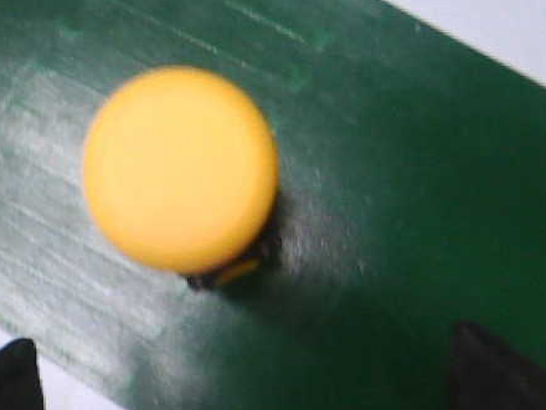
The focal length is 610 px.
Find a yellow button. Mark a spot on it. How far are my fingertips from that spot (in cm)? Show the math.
Where the fingertips would meet: pixel (253, 379), depth ≈ 11.7 cm
Yellow button: pixel (180, 163), depth ≈ 11.7 cm
Ahead = object depth − fingertip depth = 11.7 − 11.7 = 0.0 cm
Right of the fingertips ≈ -1.4 cm
Down from the fingertips ≈ -4.1 cm
Total distance = √(ahead² + right² + down²) = √(0.0² + (-1.4)² + (-4.1)²) = 4.3 cm
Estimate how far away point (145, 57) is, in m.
0.196
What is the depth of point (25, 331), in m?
0.187
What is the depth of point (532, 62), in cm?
26.1
